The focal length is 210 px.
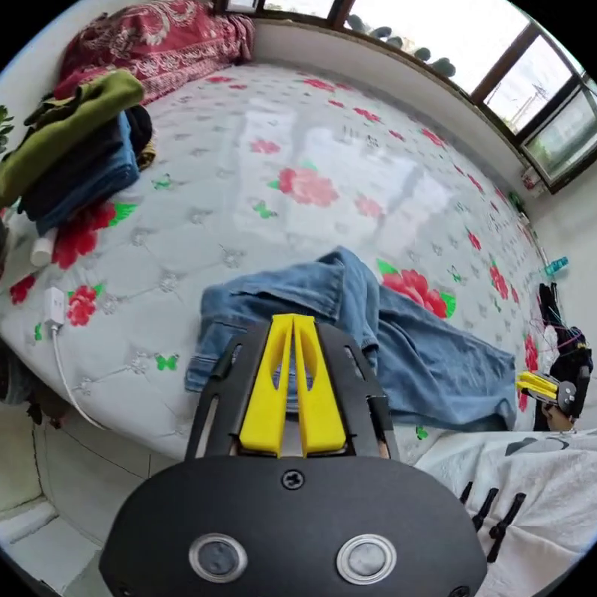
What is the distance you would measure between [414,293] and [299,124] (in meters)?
0.643

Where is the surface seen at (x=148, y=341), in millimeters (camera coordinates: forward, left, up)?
(269, 229, -62)

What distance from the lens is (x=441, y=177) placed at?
0.716 metres

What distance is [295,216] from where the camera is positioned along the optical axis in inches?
16.23

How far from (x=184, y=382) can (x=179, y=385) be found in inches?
0.40

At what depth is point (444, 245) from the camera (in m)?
0.517

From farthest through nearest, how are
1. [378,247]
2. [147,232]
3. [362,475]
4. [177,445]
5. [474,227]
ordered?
[474,227] > [378,247] > [147,232] > [177,445] > [362,475]

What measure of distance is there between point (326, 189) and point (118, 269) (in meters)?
0.470

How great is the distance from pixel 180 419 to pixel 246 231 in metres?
0.330

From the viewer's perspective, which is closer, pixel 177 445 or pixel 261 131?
pixel 177 445

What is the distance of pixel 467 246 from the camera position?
564 mm

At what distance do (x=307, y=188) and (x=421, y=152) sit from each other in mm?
773

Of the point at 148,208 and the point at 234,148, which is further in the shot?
the point at 234,148

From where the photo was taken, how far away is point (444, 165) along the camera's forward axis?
31.46 inches

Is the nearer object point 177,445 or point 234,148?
point 177,445

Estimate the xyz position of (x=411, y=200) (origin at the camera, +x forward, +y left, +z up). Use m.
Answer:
(0.553, -0.342, 0.304)

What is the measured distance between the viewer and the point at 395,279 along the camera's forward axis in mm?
417

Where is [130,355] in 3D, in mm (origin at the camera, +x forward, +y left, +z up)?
(253, 257, -82)

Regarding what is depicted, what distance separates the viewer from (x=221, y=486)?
0.129 ft

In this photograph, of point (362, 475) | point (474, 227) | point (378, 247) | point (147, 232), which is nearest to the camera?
point (362, 475)

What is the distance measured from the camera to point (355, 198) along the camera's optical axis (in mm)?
481

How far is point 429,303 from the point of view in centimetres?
41.7

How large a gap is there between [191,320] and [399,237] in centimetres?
48.0
